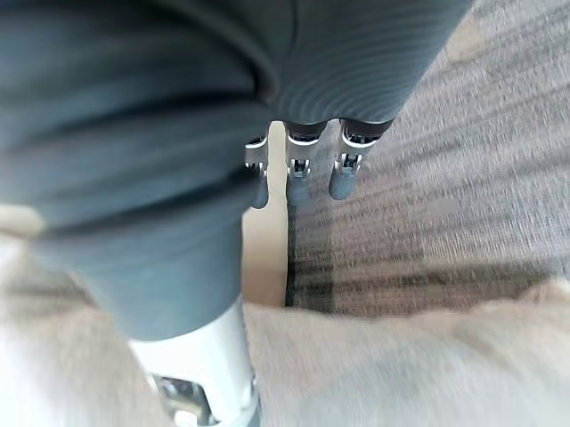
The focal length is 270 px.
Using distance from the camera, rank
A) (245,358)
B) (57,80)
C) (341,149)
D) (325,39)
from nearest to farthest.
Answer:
(57,80), (325,39), (245,358), (341,149)

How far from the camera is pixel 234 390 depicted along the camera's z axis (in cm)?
8.2

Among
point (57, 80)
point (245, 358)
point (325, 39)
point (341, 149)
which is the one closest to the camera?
point (57, 80)

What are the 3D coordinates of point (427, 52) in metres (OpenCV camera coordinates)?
(0.039, -0.046, 0.071)

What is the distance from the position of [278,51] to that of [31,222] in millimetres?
169

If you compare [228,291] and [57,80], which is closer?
[57,80]

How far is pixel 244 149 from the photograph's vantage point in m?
0.064

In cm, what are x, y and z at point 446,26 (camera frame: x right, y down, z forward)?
(4.1, -4.9, 6.5)

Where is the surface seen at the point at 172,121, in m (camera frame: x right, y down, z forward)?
(-0.019, -0.018, 0.048)

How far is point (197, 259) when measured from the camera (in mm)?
61

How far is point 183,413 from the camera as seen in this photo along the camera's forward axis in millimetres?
76

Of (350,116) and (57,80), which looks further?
(350,116)

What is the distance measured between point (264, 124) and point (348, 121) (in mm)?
66

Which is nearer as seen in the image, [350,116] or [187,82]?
[187,82]

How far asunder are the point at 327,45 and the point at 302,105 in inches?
0.75

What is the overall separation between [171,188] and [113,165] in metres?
0.010

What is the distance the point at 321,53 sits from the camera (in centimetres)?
6.5

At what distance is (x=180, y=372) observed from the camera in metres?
0.072

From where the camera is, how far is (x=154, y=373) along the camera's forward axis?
7.2 cm

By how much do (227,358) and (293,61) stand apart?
8.1cm

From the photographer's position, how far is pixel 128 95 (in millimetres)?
44

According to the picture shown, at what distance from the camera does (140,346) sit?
0.068 metres
